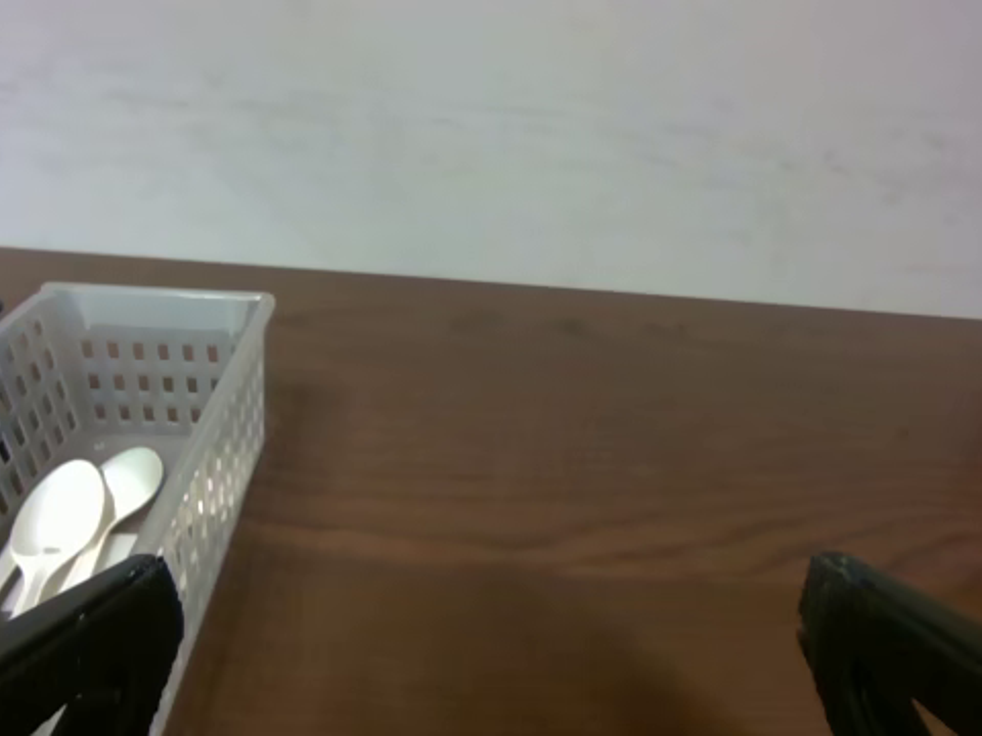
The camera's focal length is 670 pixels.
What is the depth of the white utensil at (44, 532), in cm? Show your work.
True span ≈ 3.2 cm
Edges: (19, 511), (72, 556)
Span in pixels = √((72 - 19)² + (556 - 511)²) = 70 px
Distance from the camera = focal length · true span / span in pixels = 670 · 3.2 / 70 = 30.6 cm
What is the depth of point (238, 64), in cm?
51.2
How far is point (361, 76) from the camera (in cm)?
51.8
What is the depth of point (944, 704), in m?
0.07
